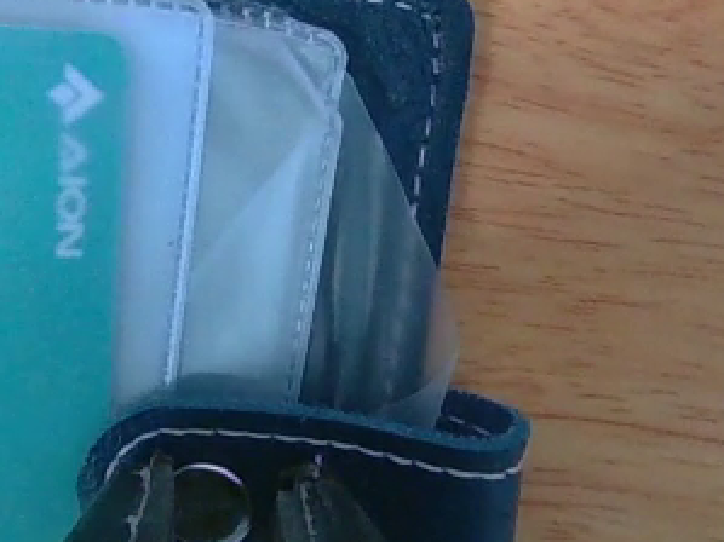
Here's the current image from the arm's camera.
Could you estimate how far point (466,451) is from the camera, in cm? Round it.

9

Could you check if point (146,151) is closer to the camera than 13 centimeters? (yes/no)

Yes.

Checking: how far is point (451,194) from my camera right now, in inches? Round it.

4

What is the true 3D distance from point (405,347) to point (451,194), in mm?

16

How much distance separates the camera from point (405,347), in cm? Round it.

10

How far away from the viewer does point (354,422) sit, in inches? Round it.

4

